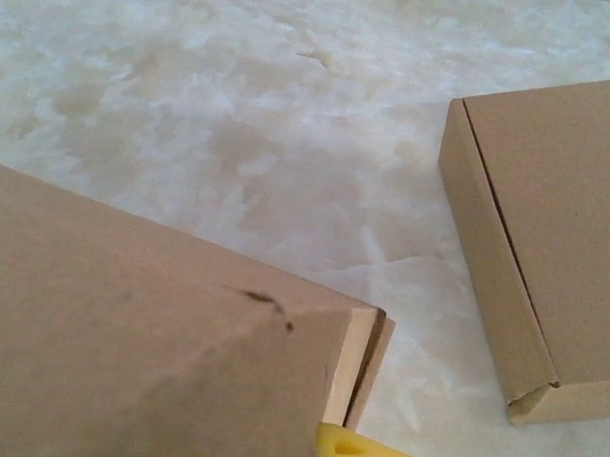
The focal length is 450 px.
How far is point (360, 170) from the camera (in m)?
0.283
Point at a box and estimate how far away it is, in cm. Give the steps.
Location: (555, 172)
Endpoints: (552, 88), (568, 420)
Apparent span = sqrt((568 - 552)**2 + (420 - 88)**2) = 332 px
Actual span ~ 16.5 cm
Distance = focal length * actual span / apparent span = 450 * 16.5 / 332 = 22.4 cm
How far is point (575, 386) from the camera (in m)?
0.170
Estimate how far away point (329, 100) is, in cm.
31.1
